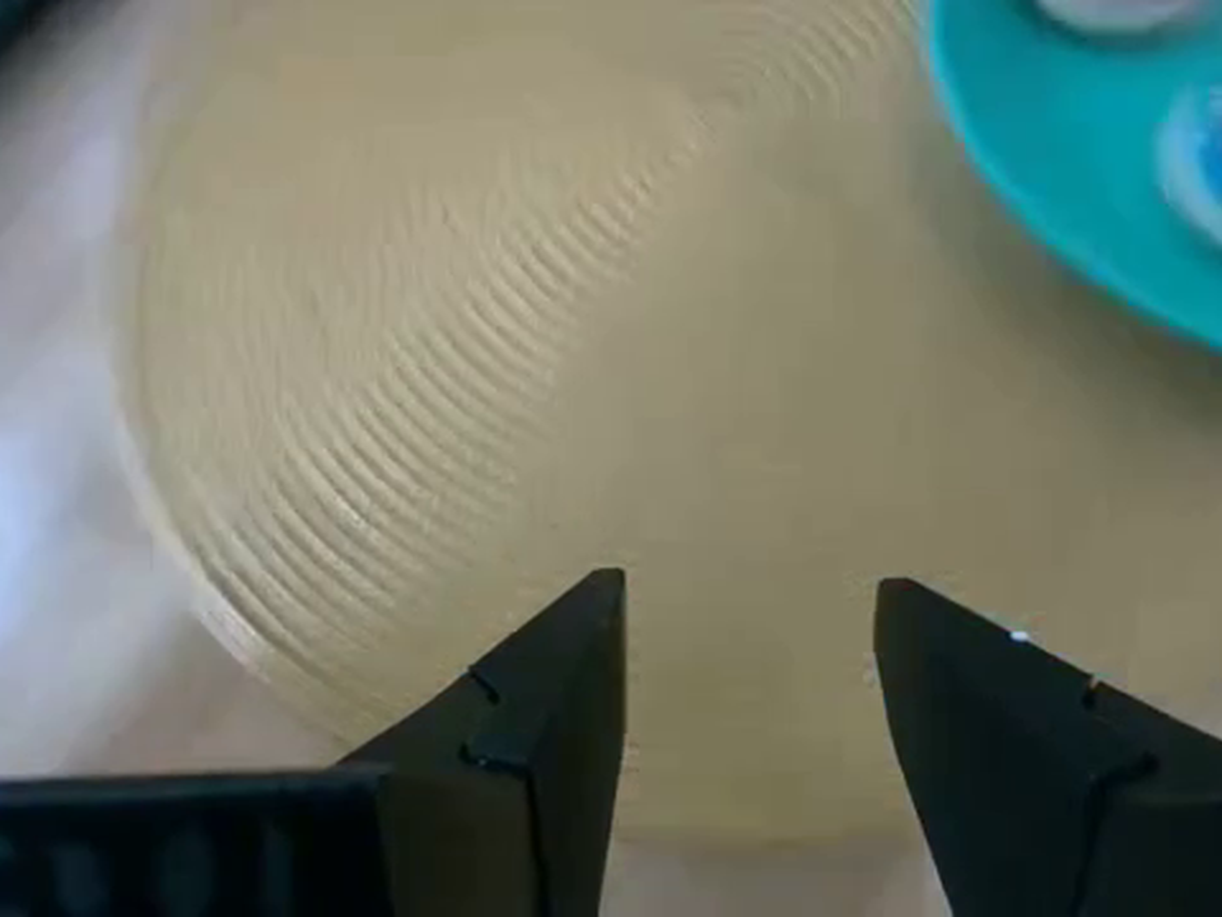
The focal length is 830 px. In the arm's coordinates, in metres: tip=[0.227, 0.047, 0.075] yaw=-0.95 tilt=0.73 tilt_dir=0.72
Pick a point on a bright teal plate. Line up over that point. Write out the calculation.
Bright teal plate: at (1055, 100)
Where the gripper would land: (763, 686)
Gap right in the picture ≈ 0.079 m
Gap up in the picture ≈ 0.141 m
Picture right, in the arm's axes = (cos(yaw), sin(yaw)) = (cos(-0.95), sin(-0.95)) = (0.582, -0.813)
Picture up, in the arm's axes = (-sin(yaw), cos(yaw)) = (0.813, 0.582)
Move = gap right * picture right + gap up * picture up = 0.079 * (0.582, -0.813) + 0.141 * (0.813, 0.582) = (0.161, 0.018) m
New position = tip + move = (0.227, 0.047) + (0.161, 0.018) = (0.388, 0.065) m
Distance to move = sqrt(0.161^2 + 0.018^2) = 0.162 m
Lined up to begin with (within 0.02 m)? 0.162 >= 0.02, so no
